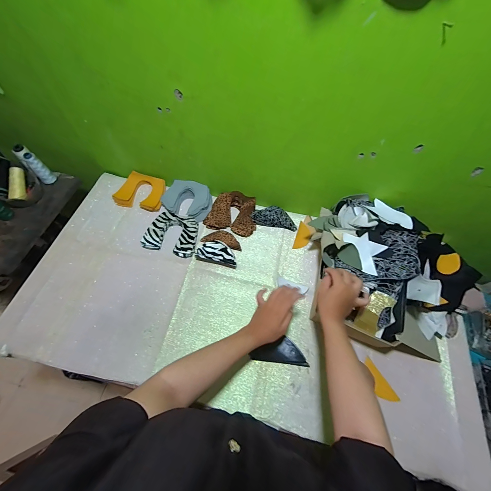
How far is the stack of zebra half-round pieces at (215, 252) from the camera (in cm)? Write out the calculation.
Endpoints: (194, 253), (236, 263)
True size ≈ 12.8 cm
Size in pixels = √((236 − 194)² + (263 − 253)²) = 43 px
Focal length ≈ 240 px
Depth = focal length × true size / size in pixels = 240 × 12.8 / 43 = 71.4 cm
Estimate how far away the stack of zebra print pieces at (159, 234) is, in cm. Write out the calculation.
Endpoints: (142, 235), (195, 248)
True size ≈ 17.1 cm
Size in pixels = √((195 − 142)² + (248 − 235)²) = 55 px
Depth = focal length × true size / size in pixels = 240 × 17.1 / 55 = 74.6 cm
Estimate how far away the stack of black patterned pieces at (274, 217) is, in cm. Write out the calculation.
Endpoints: (251, 217), (295, 225)
True size ≈ 14.8 cm
Size in pixels = √((295 − 251)² + (225 − 217)²) = 45 px
Depth = focal length × true size / size in pixels = 240 × 14.8 / 45 = 78.9 cm
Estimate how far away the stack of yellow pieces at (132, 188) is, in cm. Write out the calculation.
Endpoints: (113, 194), (161, 206)
True size ≈ 16.8 cm
Size in pixels = √((161 − 113)² + (206 − 194)²) = 49 px
Depth = focal length × true size / size in pixels = 240 × 16.8 / 49 = 82.3 cm
